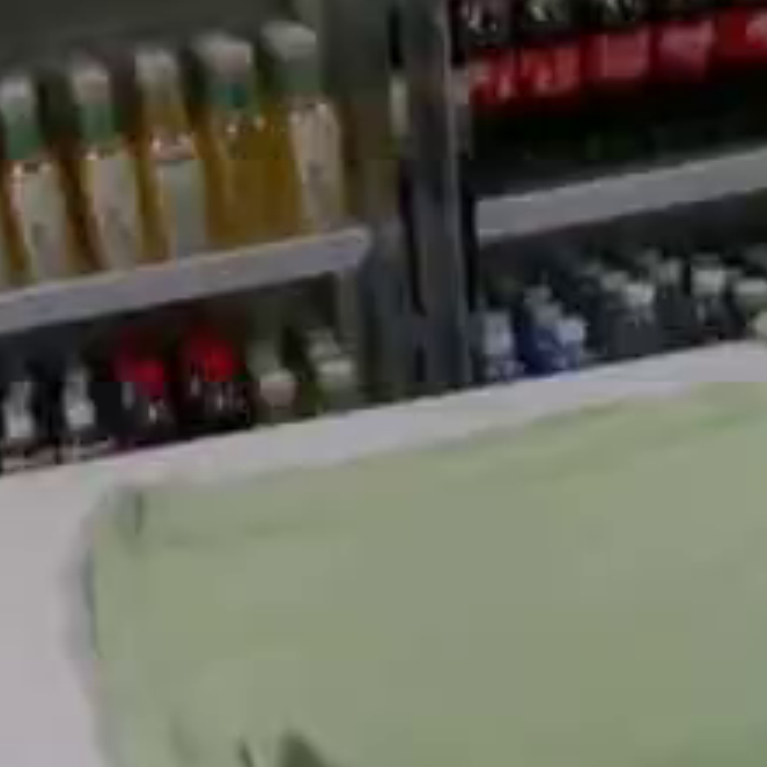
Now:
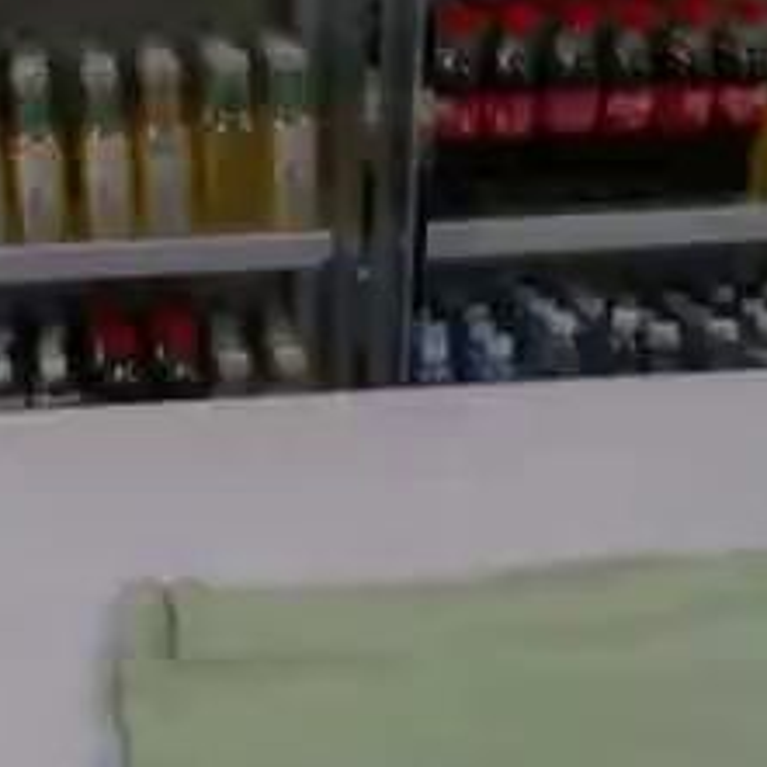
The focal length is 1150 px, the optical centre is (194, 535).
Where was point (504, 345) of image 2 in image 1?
[576, 328]
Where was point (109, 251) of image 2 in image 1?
[125, 281]
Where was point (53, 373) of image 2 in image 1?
[81, 422]
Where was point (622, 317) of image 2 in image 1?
[705, 280]
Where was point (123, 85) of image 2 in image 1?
[119, 97]
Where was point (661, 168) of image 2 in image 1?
[728, 106]
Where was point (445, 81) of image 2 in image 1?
[475, 42]
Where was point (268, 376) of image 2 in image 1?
[315, 396]
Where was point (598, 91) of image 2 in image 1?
[649, 30]
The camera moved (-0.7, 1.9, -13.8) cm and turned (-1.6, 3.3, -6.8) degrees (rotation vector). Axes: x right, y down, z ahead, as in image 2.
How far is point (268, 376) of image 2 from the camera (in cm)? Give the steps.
Same point in image 1: (315, 396)
Lens distortion: small
Corrected for the turn = (315, 396) rotated by (1.6, -3.3, 6.8) degrees = (266, 376)
Shift in x = 266 − 268 = -2 px, too small to triangulate
Depth by eye ≈ 143.3 cm
